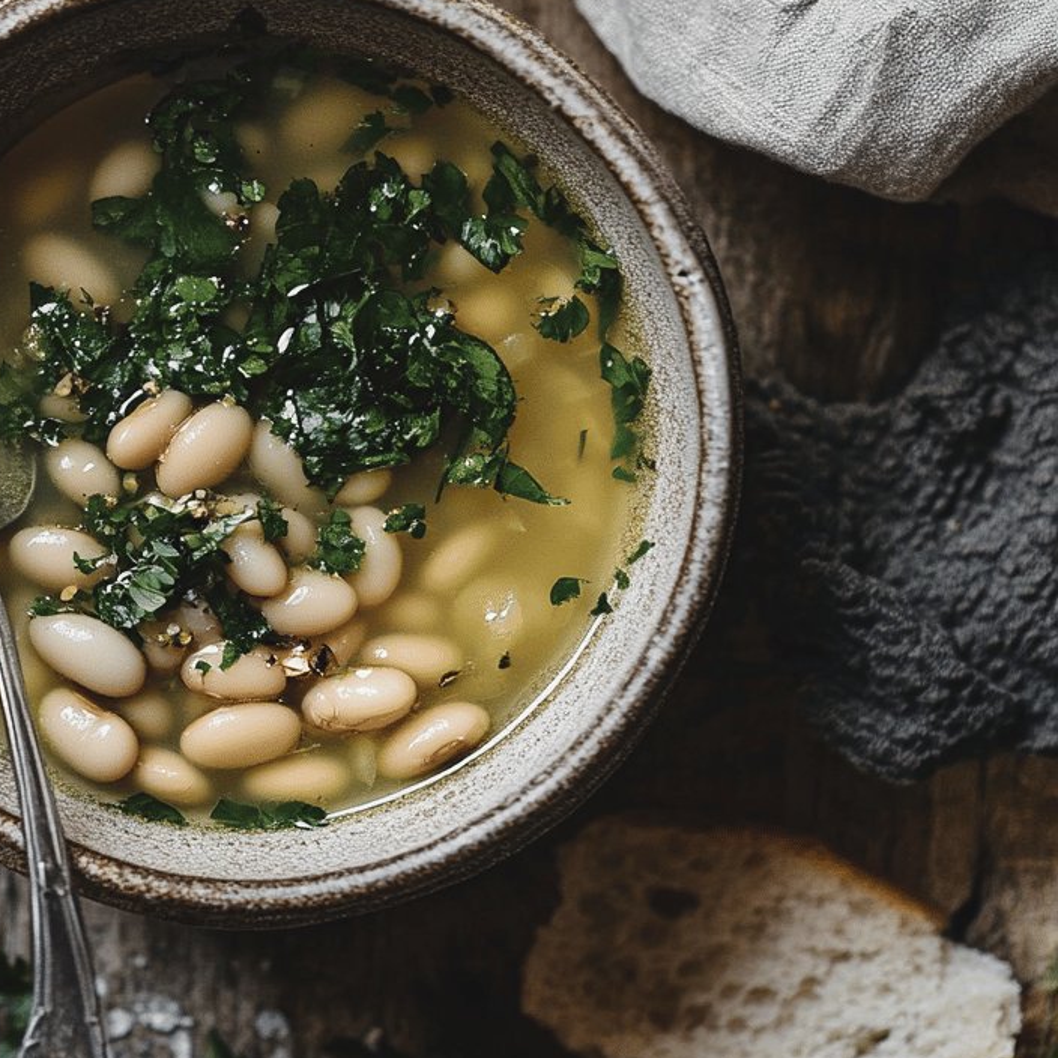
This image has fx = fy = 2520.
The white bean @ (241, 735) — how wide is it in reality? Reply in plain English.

roughly 0.9 centimeters

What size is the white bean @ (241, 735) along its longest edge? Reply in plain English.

Best guess, 1.8 centimeters.

